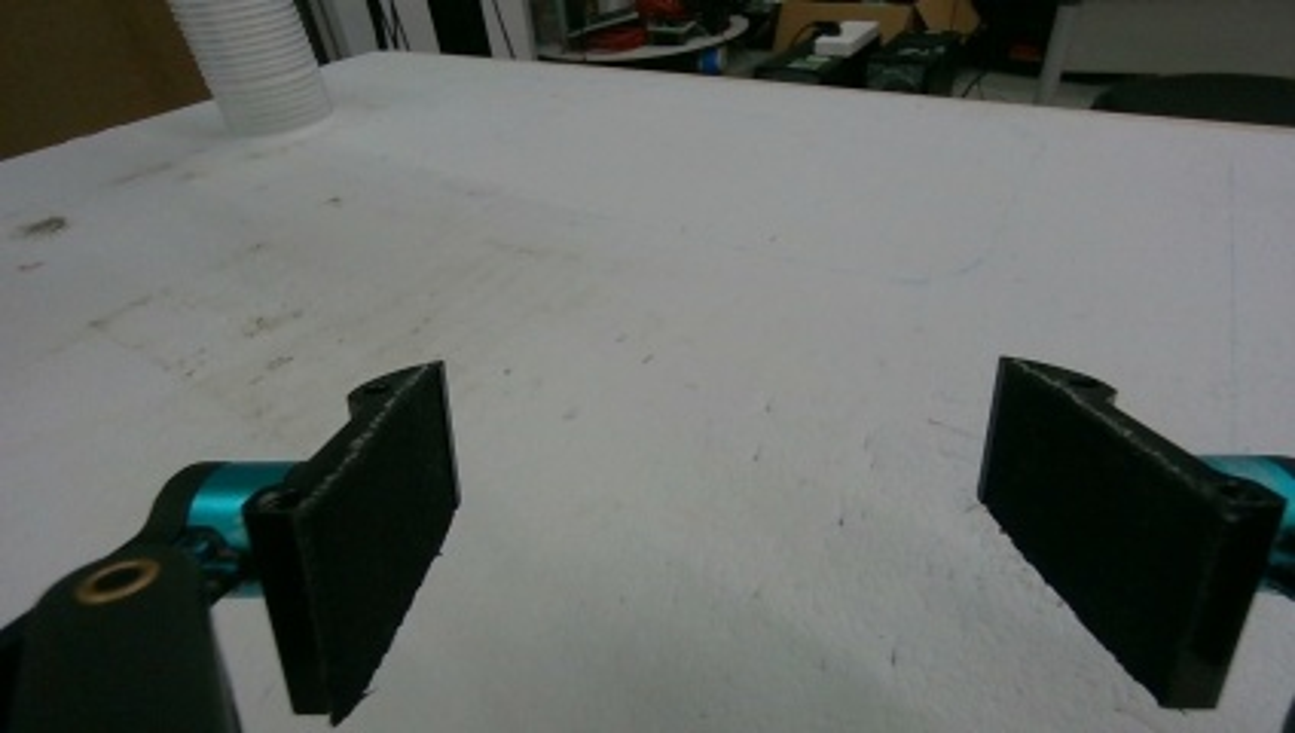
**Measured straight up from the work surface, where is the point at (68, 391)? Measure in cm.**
The point at (68, 391) is 0.0 cm above the work surface.

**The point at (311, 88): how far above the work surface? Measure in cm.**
The point at (311, 88) is 2.0 cm above the work surface.

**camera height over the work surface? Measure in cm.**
The camera is 12.7 cm above the work surface.

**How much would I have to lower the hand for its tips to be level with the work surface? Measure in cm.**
The fingertips are 5.0 cm off the work surface.

